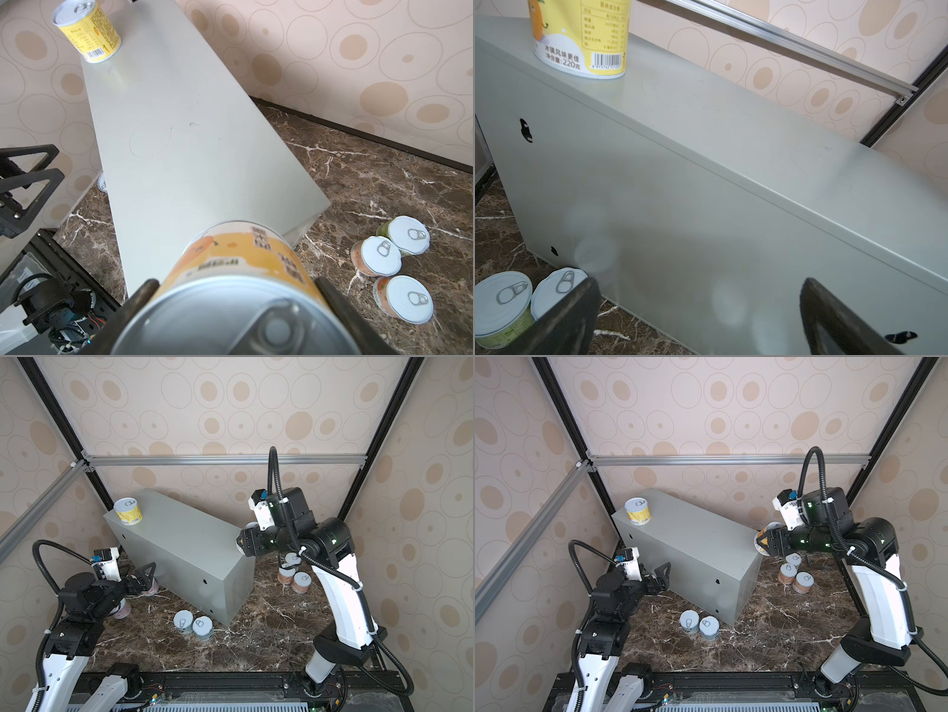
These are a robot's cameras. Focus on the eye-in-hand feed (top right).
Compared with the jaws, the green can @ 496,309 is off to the left.
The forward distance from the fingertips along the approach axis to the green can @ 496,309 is 107 millimeters.
